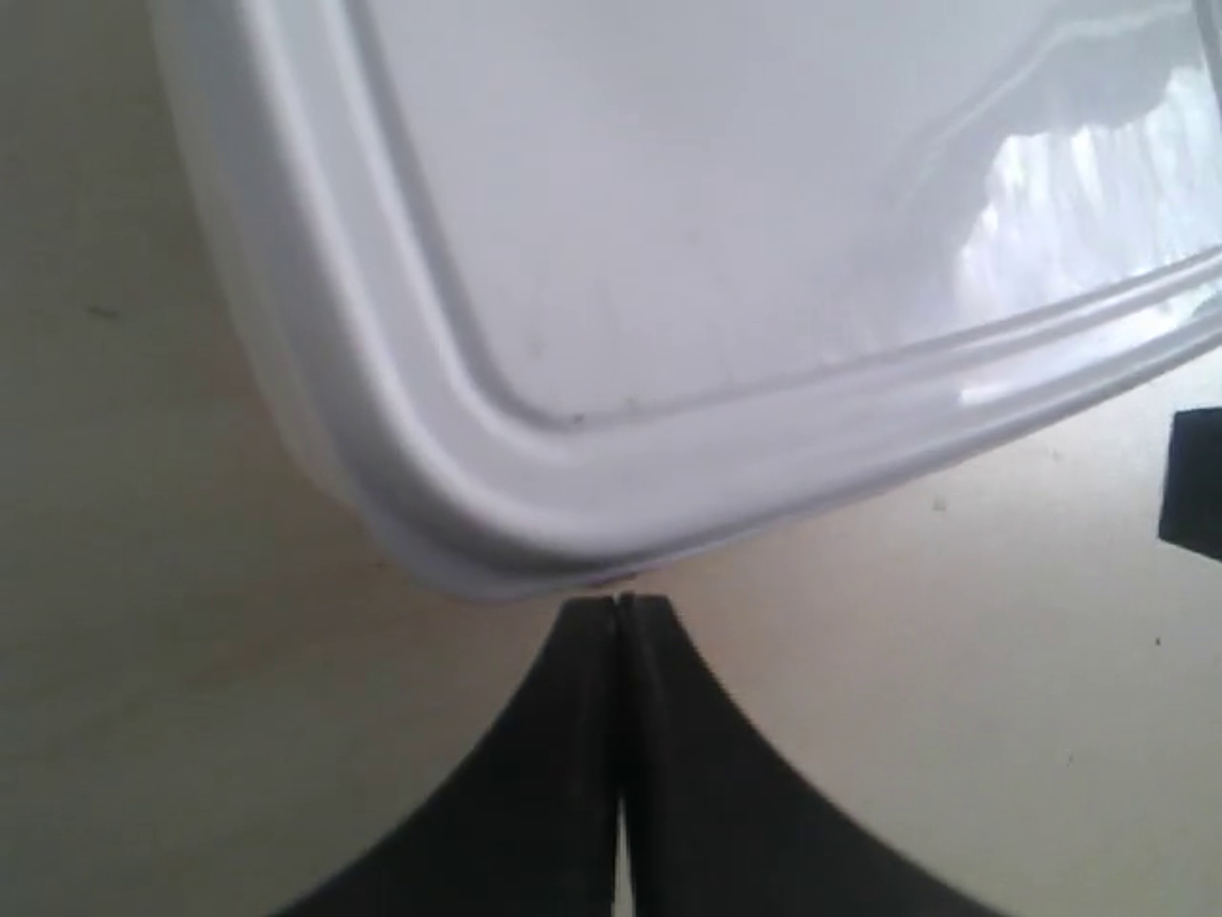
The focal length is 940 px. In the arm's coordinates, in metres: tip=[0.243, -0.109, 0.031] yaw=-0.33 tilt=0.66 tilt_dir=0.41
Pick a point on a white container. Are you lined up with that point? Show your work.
White container: at (613, 285)
Going straight down, the gripper lands at: (480, 620)
Offset right in the picture ≈ -0.008 m, after correcting for the viewing angle (in raw pixels, the point is right of the landing spot)
Offset up in the picture ≈ 0.046 m
Picture right, in the arm's axes = (cos(yaw), sin(yaw)) = (cos(-0.33), sin(-0.33)) = (0.946, -0.324)
Picture up, in the arm's axes = (-sin(yaw), cos(yaw)) = (0.324, 0.946)
Move = offset right × picture right + offset up × picture up = -0.008 × (0.946, -0.324) + 0.046 × (0.324, 0.946) = (0.007, 0.046) m
Target = tip + move = (0.243, -0.109) + (0.007, 0.046) = (0.250, -0.063) m
Distance to move = √(0.007² + 0.046²) = 0.047 m
Lined up (within 0.02 m)? 0.047 ≥ 0.02, so no
